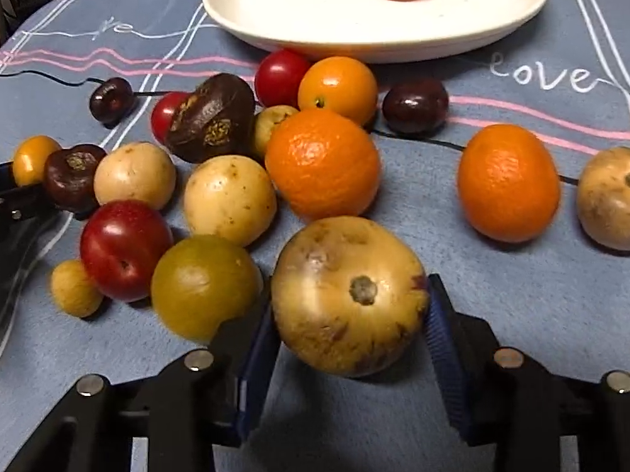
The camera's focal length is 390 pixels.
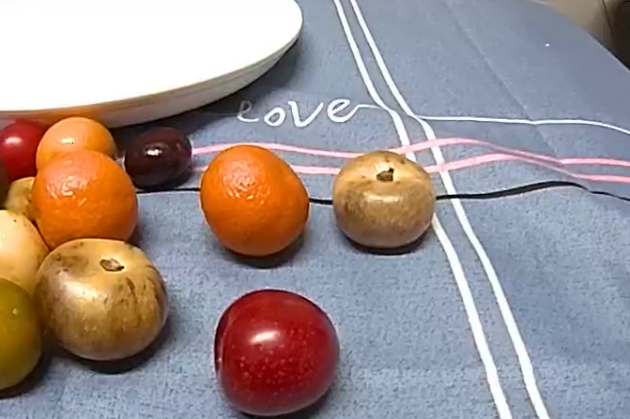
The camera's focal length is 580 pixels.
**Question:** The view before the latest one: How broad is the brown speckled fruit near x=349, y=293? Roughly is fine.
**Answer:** Approximately 4 cm.

